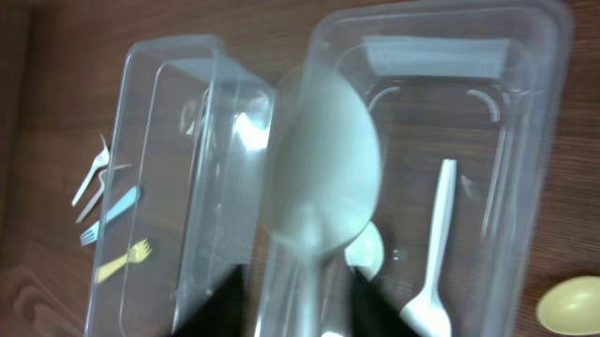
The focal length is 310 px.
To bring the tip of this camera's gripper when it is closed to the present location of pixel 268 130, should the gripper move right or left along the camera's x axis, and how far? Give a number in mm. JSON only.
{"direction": "left", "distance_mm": 31}

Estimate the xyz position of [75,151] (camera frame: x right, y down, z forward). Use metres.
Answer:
(-0.385, -0.028, 0.523)

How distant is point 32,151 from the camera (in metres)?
0.605

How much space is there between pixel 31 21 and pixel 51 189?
1.294 ft

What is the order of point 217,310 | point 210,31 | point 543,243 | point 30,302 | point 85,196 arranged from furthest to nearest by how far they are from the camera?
point 30,302 → point 85,196 → point 210,31 → point 543,243 → point 217,310

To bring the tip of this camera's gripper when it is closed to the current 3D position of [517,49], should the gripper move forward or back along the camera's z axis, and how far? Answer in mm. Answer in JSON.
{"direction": "forward", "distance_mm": 73}

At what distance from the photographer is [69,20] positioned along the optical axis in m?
0.574

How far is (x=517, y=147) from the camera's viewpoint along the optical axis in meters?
0.222

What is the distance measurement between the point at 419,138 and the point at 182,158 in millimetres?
286

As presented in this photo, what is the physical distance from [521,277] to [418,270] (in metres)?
0.069

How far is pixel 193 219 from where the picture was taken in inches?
9.57

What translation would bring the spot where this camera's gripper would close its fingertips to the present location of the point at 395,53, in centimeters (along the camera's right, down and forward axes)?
(7.0, -11.7, 12.3)

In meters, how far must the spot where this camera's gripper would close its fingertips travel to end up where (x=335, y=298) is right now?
0.207

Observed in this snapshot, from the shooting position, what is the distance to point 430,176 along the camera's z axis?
0.249 m

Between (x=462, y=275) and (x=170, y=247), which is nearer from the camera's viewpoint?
(x=462, y=275)

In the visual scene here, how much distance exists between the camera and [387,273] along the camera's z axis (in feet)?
0.848

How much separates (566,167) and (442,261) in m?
0.108

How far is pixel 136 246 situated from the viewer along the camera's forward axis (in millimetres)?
420

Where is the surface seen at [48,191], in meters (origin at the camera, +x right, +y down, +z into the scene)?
(-0.462, 0.045, 0.558)

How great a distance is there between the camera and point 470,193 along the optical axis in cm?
23.5

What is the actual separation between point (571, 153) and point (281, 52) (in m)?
0.266

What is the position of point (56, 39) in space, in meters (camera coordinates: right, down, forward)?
(-0.474, -0.252, 0.593)

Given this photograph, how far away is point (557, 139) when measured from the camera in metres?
0.212

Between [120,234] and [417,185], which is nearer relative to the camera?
[417,185]

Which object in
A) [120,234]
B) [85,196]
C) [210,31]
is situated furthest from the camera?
[85,196]

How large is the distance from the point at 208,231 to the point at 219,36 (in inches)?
9.52

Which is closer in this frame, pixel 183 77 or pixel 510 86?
pixel 510 86
